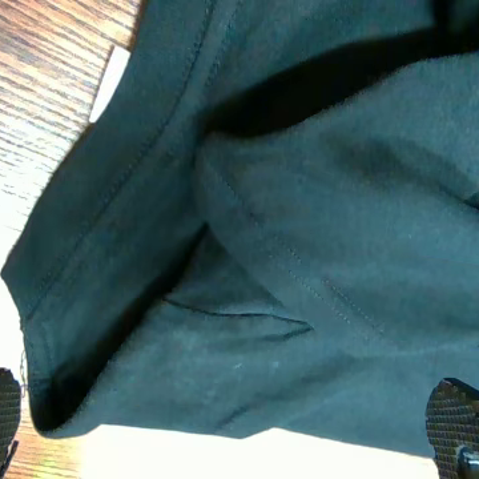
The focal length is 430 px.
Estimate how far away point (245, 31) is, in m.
0.134
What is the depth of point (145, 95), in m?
0.141
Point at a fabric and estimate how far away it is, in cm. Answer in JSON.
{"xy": [338, 225], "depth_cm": 15.7}
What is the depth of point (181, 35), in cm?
13.3
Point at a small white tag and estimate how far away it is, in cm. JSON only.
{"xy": [116, 64], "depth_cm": 13.6}
